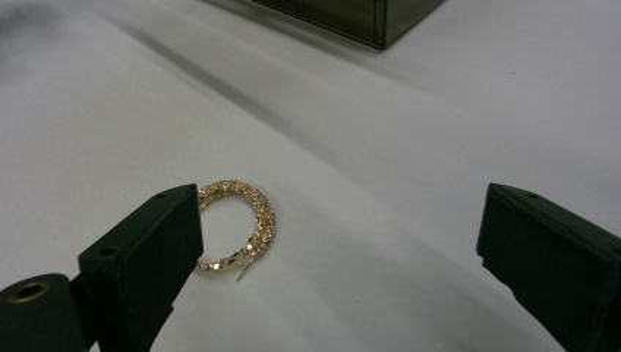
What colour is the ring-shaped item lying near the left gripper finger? Gold
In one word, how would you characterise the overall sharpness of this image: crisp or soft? Soft
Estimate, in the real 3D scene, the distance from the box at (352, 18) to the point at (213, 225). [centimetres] 15.5 cm
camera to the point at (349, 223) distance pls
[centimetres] 14.0 cm
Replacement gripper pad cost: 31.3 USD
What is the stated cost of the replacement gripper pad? The stated cost of the replacement gripper pad is 31.3 USD.
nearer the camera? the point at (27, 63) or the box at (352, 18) the box at (352, 18)
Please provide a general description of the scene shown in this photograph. The photograph shows a pale, nearly empty surface viewed between two black gripper fingers. A sparkling ring-shaped item lies near the left finger, partly hidden by it. At the top edge, the lower corner of a dark, box-like object is visible.
